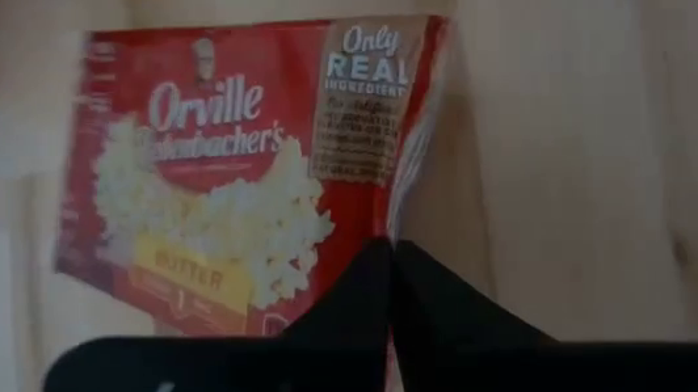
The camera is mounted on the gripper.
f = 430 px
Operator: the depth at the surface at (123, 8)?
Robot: 194 mm
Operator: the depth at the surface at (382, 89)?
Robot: 133 mm
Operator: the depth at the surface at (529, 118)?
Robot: 134 mm
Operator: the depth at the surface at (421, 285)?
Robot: 78 mm
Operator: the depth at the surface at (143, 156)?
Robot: 177 mm
